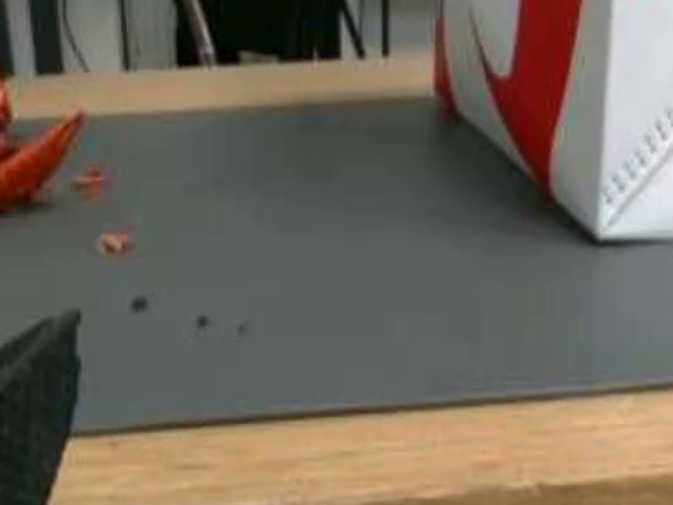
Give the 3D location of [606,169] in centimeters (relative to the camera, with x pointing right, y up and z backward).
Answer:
(9.2, 2.1, -28.0)

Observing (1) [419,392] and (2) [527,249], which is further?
(2) [527,249]

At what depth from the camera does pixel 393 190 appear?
0.365 m

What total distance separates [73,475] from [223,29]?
2.730 meters

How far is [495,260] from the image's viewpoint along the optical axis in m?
0.279

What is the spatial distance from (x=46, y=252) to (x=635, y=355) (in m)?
0.214

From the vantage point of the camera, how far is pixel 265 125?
50.5cm

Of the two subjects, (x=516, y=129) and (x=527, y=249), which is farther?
(x=516, y=129)

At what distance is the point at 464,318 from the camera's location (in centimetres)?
23.8

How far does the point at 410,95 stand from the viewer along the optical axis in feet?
1.926

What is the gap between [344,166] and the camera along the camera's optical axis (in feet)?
1.339

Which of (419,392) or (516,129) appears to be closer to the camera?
(419,392)

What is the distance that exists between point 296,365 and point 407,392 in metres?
0.033

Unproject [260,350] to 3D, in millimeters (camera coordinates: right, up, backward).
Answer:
(-21, -21, -228)

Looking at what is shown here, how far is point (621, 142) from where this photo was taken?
10.97 inches

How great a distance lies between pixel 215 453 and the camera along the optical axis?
7.30 inches

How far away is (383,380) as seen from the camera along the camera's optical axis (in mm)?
207

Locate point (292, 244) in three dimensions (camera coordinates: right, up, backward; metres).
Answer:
(-0.016, 0.002, -0.306)

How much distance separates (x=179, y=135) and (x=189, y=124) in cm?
3.4

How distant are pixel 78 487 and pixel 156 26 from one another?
2428mm

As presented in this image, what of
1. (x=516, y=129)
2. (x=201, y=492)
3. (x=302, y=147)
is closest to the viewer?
(x=201, y=492)

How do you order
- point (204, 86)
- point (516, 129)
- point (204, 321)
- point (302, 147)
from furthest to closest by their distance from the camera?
point (204, 86) → point (302, 147) → point (516, 129) → point (204, 321)

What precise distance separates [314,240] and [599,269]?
0.339 feet
